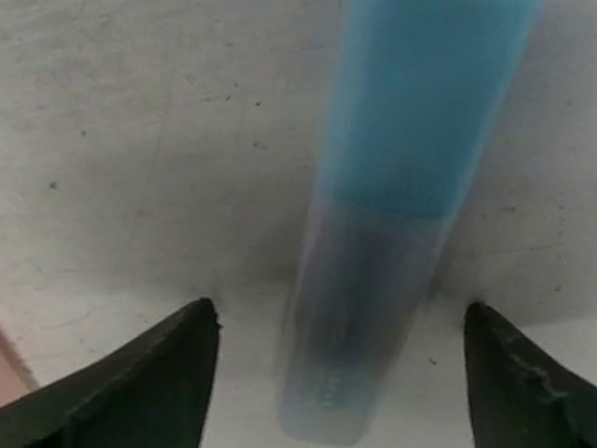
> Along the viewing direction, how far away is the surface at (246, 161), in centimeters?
12.9 cm
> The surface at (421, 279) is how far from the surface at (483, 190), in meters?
0.019 m
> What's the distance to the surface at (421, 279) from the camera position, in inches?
4.9 in
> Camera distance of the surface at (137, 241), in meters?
0.147 m
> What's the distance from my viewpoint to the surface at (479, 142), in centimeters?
10.1 cm
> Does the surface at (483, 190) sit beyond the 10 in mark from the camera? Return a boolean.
false
